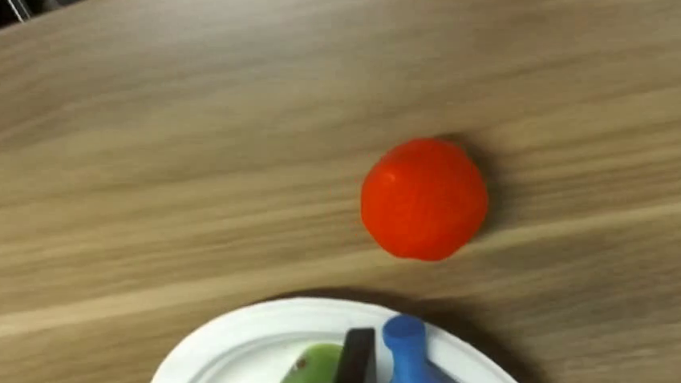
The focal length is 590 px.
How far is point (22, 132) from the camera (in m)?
0.253
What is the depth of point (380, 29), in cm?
21.4
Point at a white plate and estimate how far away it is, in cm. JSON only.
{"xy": [226, 364], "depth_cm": 28.3}
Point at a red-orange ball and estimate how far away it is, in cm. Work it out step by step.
Location: (423, 192)
Edge pixels: (375, 240), (471, 160)
Span in pixels = √((471 - 375)² + (240 - 160)²) = 125 px
True span ≈ 4.3 cm
Distance = focal length · true span / span in pixels = 590 · 4.3 / 125 = 20.3 cm
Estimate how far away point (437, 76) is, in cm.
21.8
